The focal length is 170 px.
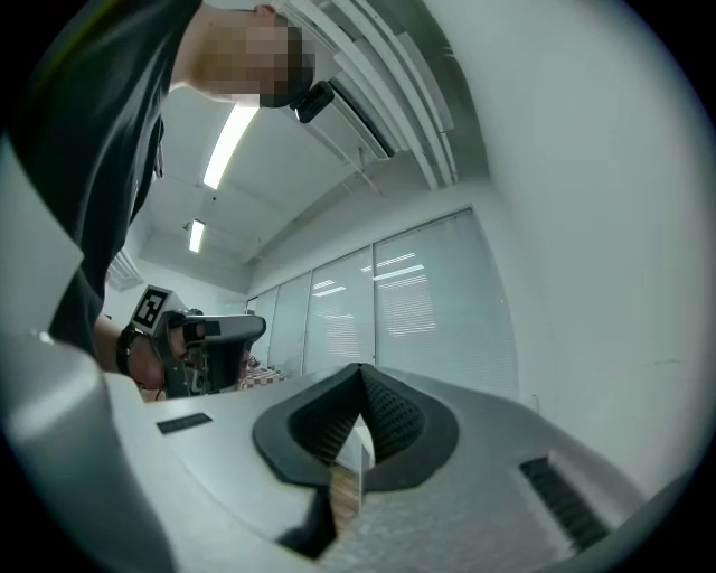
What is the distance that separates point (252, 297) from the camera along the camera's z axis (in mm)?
4023

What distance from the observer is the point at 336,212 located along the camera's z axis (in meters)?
2.629

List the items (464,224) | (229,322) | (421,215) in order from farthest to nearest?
(421,215) > (464,224) > (229,322)

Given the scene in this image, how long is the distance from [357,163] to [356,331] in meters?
1.914

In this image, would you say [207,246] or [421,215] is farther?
[207,246]

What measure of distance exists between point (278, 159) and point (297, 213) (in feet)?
3.324

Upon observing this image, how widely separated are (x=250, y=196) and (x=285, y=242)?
134.1 cm

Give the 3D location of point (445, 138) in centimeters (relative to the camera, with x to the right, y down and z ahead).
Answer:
(70.2, -116.8, 103.2)

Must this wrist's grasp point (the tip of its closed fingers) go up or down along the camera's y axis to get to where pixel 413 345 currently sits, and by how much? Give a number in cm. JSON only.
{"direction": "down", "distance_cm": 46.2}

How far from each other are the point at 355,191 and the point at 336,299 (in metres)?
1.712

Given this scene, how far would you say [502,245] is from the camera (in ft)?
3.395

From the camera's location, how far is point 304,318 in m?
2.290

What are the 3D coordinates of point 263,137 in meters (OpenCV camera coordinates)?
(-1.230, -1.861, 1.591)

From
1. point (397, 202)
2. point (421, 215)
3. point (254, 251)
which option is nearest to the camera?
point (421, 215)

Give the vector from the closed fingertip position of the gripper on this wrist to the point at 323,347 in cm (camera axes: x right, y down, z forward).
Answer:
(-40.9, 71.8, 177.9)

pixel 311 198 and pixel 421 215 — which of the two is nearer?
pixel 421 215

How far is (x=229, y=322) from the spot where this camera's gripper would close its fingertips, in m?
0.168

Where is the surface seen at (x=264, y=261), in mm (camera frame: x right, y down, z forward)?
(-2585, -563, 4237)

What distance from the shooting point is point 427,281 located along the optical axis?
54.40 inches

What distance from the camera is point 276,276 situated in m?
3.323

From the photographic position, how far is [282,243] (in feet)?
12.349

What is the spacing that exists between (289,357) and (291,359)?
3.26 inches

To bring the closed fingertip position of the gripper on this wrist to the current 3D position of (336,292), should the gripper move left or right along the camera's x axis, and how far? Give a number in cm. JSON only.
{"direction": "left", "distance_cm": 27.6}

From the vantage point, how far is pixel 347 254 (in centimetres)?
212.5

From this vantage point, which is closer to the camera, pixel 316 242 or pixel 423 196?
pixel 423 196

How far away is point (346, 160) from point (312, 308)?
2.064 meters

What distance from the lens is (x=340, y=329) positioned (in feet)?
5.948
